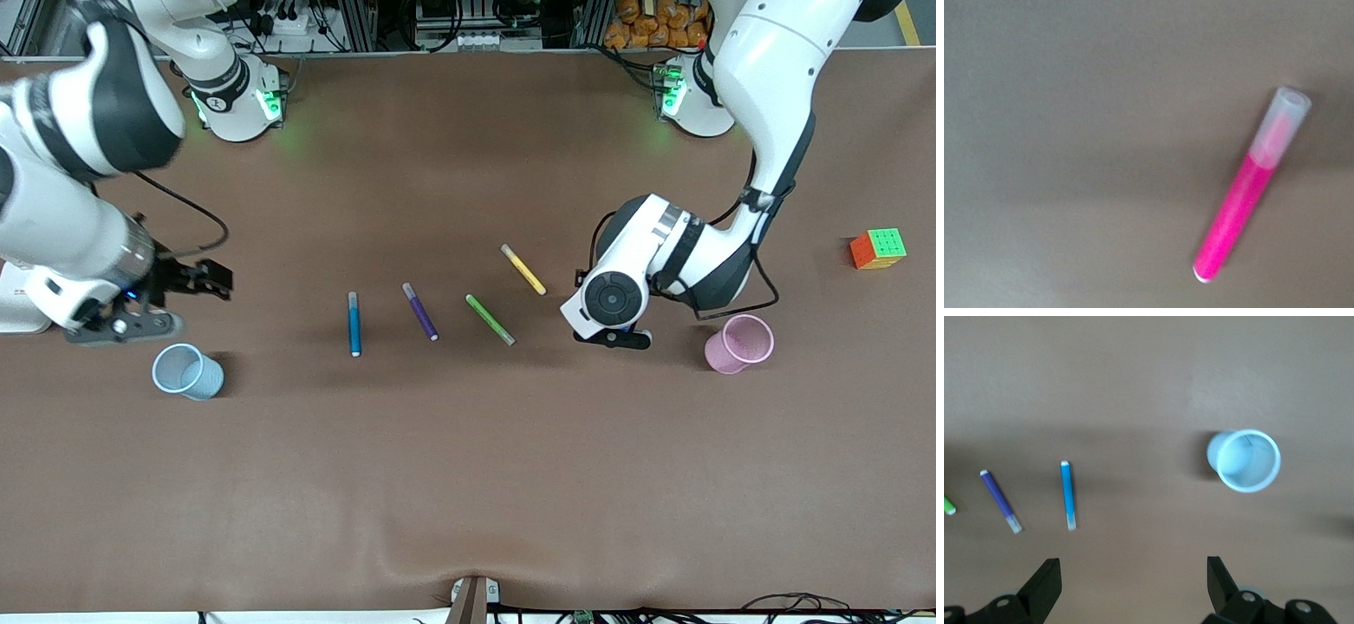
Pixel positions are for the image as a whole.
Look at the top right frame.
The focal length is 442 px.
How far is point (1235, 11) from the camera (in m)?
0.176
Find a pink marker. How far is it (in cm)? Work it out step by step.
Position in the image: (1247, 188)
Edges: (1234, 178), (1262, 193)
Span in the image = √((1262 − 1234)² + (193 − 178)²) = 32 px
Actual span ≈ 1.6 cm
Depth = focal length × actual span ÷ span in the image = 442 × 1.6 ÷ 32 = 22.1 cm
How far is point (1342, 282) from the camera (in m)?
0.261
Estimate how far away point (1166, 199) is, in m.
0.247
